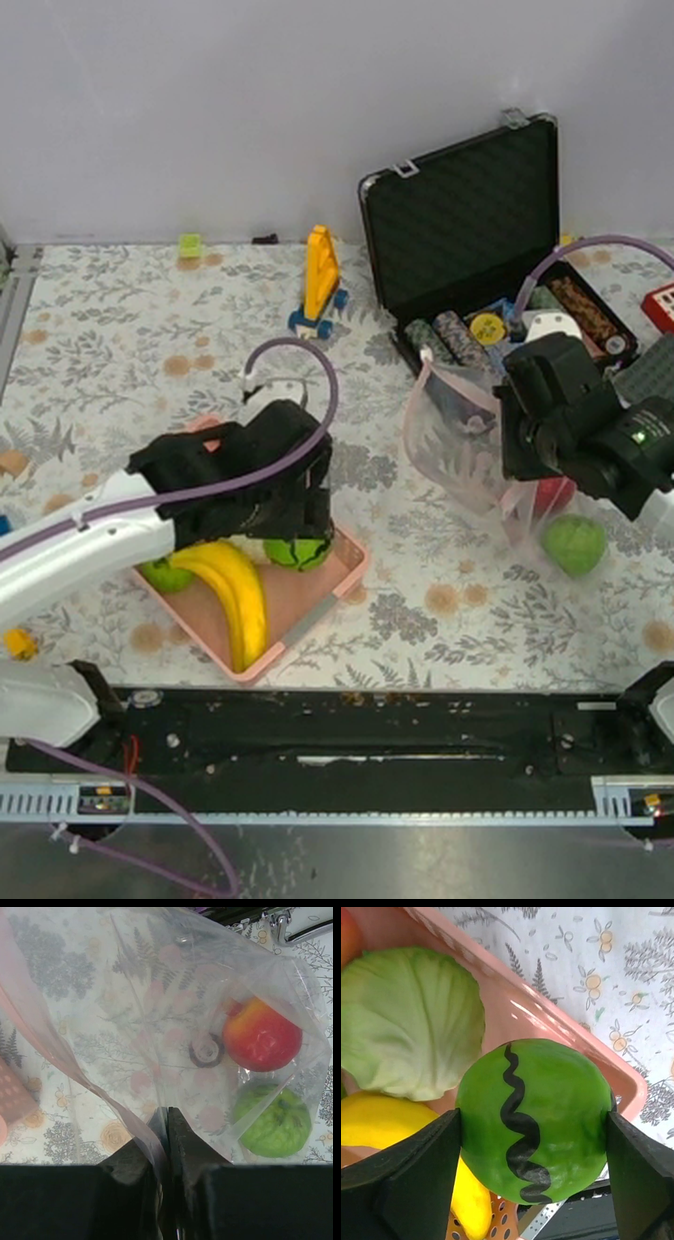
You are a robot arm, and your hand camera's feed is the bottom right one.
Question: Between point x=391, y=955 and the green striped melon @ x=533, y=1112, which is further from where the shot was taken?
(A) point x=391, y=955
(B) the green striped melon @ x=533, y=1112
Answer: A

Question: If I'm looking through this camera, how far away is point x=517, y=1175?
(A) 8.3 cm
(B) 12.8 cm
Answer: B

